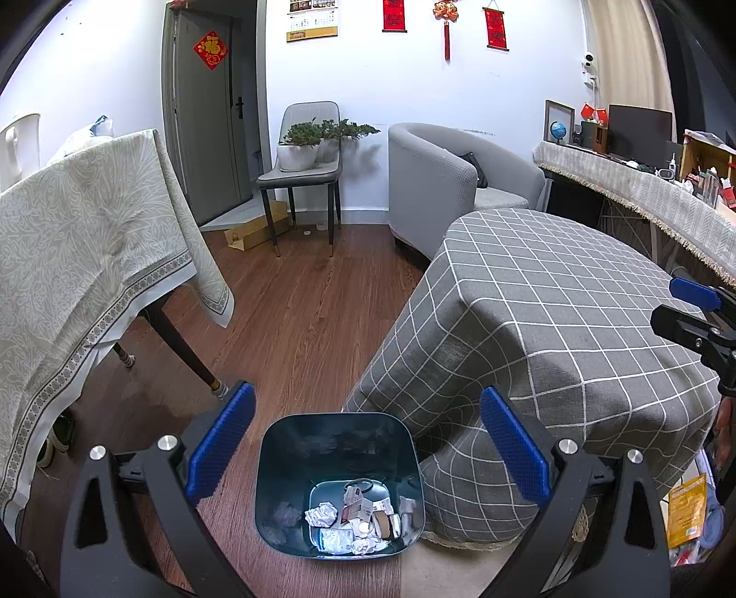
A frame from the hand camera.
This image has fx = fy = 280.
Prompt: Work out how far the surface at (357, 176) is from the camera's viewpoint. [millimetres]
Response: 1632 millimeters

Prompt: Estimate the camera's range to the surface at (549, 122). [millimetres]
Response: 1236 millimeters

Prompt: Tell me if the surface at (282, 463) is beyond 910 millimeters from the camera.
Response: nope

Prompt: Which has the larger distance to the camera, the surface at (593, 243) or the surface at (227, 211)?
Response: the surface at (227, 211)

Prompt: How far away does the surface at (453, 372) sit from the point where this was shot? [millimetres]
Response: 294 millimeters

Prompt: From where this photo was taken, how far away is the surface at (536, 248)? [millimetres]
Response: 334 millimeters

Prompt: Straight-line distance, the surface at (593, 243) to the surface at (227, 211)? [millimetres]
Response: 2641 millimeters

